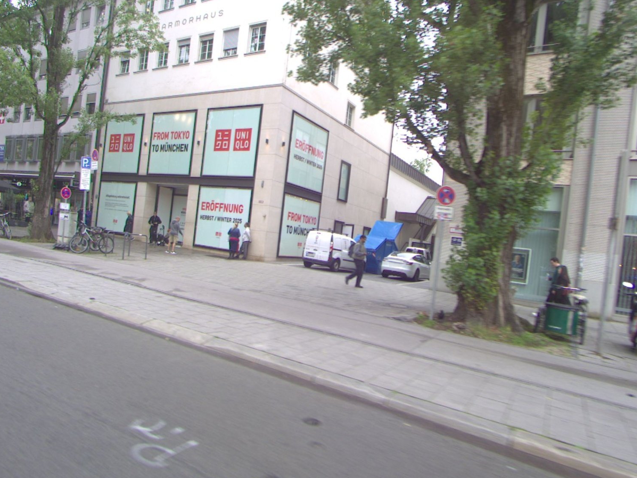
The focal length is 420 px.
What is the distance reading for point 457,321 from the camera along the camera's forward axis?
363 inches

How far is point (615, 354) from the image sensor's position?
7754mm

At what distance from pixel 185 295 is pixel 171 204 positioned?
19645 millimetres

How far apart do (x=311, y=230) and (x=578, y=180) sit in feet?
36.1

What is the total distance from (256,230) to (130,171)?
10.8 metres

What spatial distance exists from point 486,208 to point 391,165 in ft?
85.3

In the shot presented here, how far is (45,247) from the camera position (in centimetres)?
1613

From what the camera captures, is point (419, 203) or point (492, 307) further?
point (419, 203)

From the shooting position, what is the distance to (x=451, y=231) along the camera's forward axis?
16390 mm

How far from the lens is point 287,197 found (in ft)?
71.8

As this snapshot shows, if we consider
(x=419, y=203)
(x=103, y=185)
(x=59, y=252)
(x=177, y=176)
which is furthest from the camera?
(x=419, y=203)

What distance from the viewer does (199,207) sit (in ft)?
75.5

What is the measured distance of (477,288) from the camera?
29.0ft

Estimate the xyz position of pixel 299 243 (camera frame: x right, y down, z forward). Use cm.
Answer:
(-107, 25, 2334)

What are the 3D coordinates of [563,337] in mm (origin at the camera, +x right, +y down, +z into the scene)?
(5091, 1975, 8833)

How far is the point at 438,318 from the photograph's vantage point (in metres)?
9.62

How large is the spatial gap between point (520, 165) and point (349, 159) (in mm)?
19525

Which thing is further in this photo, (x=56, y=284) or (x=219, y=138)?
(x=219, y=138)

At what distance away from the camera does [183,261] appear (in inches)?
640

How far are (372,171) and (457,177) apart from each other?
21.7m

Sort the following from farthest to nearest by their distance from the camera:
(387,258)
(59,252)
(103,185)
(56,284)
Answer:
(103,185), (387,258), (59,252), (56,284)

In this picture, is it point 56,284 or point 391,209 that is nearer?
point 56,284

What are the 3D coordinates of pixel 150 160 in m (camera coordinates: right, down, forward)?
(-10.19, -4.58, 25.33)
